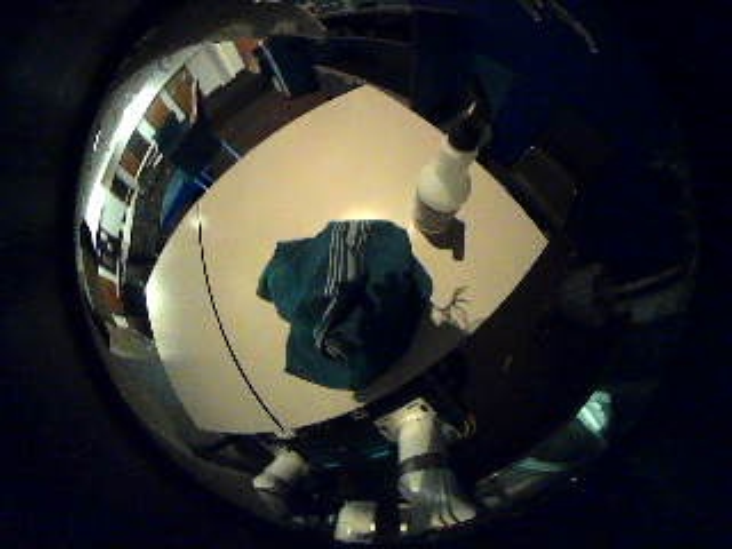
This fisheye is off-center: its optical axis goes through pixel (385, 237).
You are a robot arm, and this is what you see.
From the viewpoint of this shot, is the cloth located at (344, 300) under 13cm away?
no

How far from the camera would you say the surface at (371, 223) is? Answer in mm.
roughly 327mm

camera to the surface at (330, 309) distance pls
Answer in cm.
roughly 18.8cm

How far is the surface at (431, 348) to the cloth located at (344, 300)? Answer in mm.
roughly 205mm

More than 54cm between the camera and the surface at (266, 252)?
no

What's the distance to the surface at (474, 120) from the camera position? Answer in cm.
roughly 12.3cm

